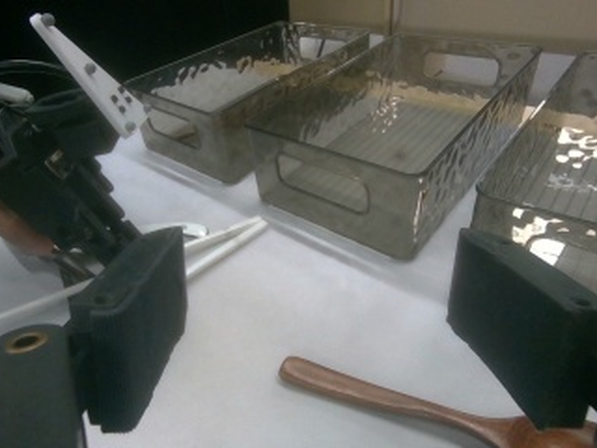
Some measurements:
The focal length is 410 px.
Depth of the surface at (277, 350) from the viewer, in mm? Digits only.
252
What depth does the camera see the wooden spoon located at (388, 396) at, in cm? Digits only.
21.4
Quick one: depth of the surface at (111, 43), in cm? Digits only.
64.6
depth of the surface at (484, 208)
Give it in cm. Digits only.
23.4
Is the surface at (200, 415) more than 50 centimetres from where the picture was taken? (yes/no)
no
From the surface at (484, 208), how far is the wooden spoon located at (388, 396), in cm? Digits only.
11.7
